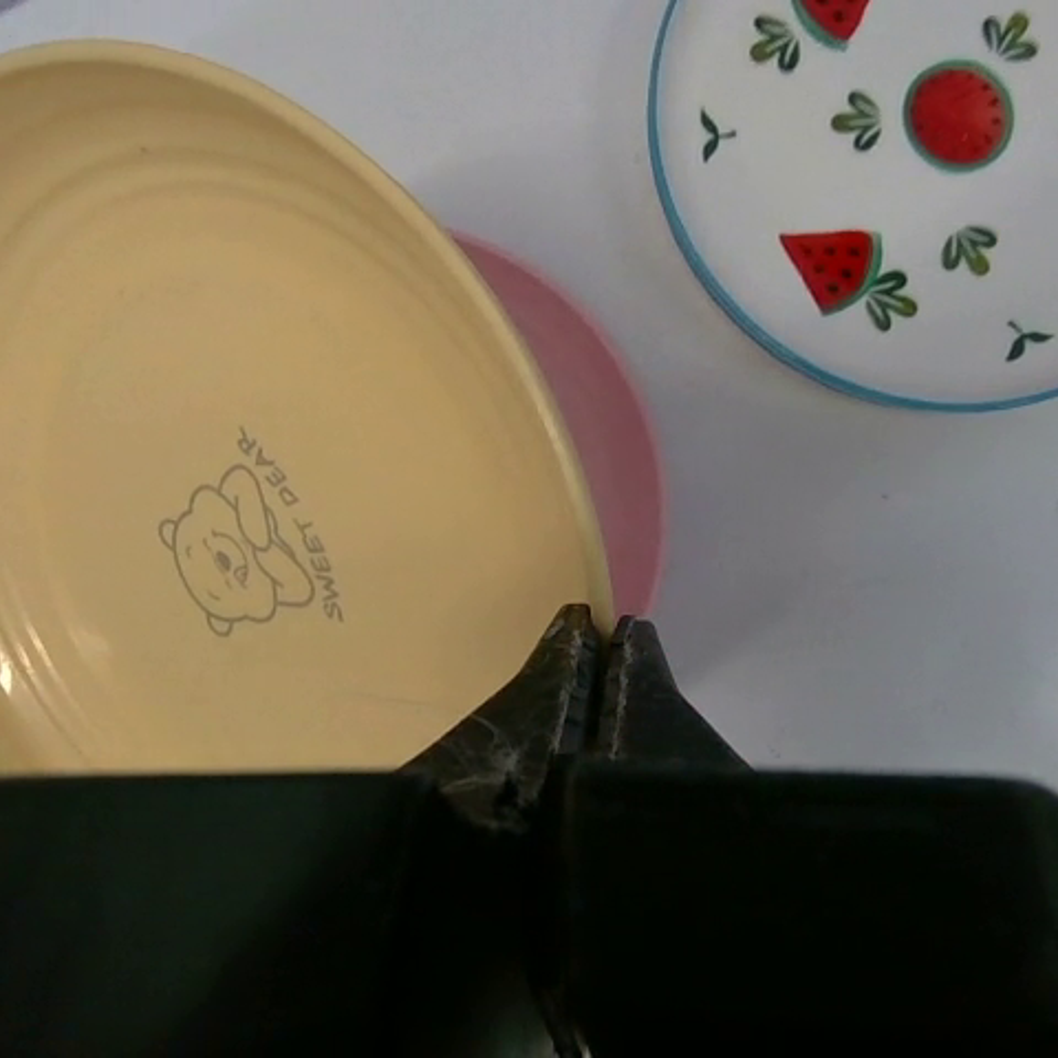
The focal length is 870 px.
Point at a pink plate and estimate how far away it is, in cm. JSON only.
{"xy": [587, 373], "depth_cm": 30.1}
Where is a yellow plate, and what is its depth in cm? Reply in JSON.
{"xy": [263, 501], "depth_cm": 17.3}
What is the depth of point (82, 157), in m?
0.156
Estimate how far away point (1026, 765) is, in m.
0.319
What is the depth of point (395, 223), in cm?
14.1
